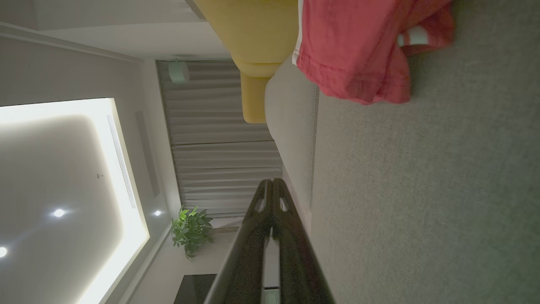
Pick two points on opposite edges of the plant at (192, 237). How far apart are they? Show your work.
Actual size ≈ 73.9 cm
Edges: (191, 212), (194, 256)
Size in pixels = √((194 − 191)² + (256 − 212)²) = 44 px
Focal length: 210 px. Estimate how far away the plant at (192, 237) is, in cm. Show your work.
Depth = focal length × actual size / size in pixels = 210 × 73.9 / 44 = 352.7 cm
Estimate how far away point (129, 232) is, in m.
2.87
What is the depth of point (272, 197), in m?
0.09
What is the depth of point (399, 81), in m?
0.14
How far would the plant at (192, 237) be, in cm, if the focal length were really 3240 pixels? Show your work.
Depth = focal length × actual size / size in pixels = 3240 × 73.9 / 44 = 5441.7 cm
